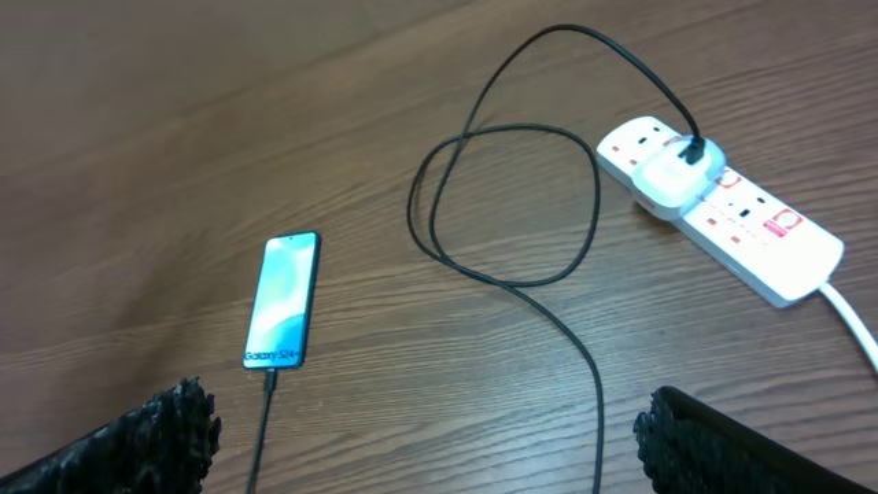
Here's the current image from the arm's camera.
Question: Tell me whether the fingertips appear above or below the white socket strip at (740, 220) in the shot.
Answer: below

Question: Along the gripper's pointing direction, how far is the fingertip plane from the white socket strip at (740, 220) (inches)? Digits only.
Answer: 10.3

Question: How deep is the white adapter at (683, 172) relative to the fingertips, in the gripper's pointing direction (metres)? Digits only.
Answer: 0.277

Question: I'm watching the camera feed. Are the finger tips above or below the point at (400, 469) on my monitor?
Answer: above

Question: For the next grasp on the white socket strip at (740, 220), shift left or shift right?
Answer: right

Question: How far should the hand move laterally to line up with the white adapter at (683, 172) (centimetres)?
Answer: right by 19.7

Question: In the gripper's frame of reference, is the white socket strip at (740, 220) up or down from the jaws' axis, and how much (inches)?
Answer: down by 2.3

